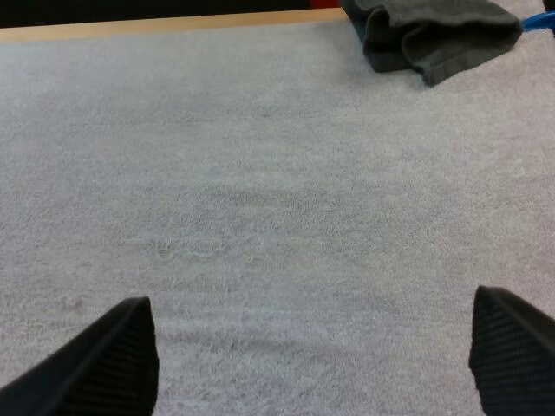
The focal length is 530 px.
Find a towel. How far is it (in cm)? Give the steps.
Location: (438, 38)
Edge pixels: (362, 42), (514, 42)
Span in the image = 514 - 362 = 152 px
Actual span ≈ 16.2 cm
Depth = focal length × actual span / span in the image = 530 × 16.2 / 152 = 56.5 cm
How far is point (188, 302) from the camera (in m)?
0.398
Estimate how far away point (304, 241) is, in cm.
42.4
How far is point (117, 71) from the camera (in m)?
0.653
